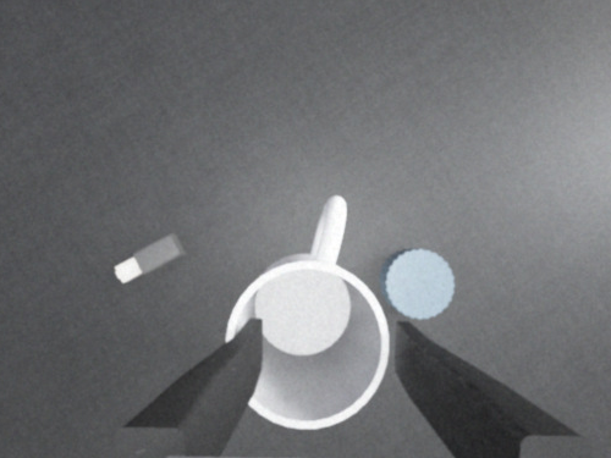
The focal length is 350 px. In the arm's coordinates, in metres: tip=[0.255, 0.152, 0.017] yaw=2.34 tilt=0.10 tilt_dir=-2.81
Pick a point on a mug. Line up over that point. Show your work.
Mug: at (314, 334)
Going straight down, the gripper lands at: (317, 310)
Gap right in the picture ≈ -0.002 m
Gap up in the picture ≈ -0.016 m
Picture right, in the arm's axes = (cos(yaw), sin(yaw)) = (cos(2.34), sin(2.34)) = (-0.696, 0.718)
Picture up, in the arm's axes = (-sin(yaw), cos(yaw)) = (-0.718, -0.696)
Move = gap right × picture right + gap up × picture up = -0.002 × (-0.696, 0.718) + (-0.016) × (-0.718, -0.696) = (0.013, 0.010) m
New position = tip + move = (0.255, 0.152) + (0.013, 0.010) = (0.268, 0.162) m
Length of the move = √(0.013² + 0.010²) = 0.016 m
Lined up to begin with (within 0.02 m)? 0.016 < 0.02, so yes
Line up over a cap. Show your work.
Cap: at (417, 282)
Going straight down, the gripper lands at: (317, 310)
Gap right in the picture ≈ 0.064 m
Gap up in the picture ≈ 0.022 m
Picture right, in the arm's axes = (cos(yaw), sin(yaw)) = (cos(2.34), sin(2.34)) = (-0.696, 0.718)
Picture up, in the arm's axes = (-sin(yaw), cos(yaw)) = (-0.718, -0.696)
Move = gap right × picture right + gap up × picture up = 0.064 × (-0.696, 0.718) + 0.022 × (-0.718, -0.696) = (-0.060, 0.031) m
New position = tip + move = (0.255, 0.152) + (-0.060, 0.031) = (0.195, 0.183) m
Length of the move = √((-0.060)² + 0.031²) = 0.068 m
Lined up to begin with (within 0.02 m)? 0.068 ≥ 0.02, so no
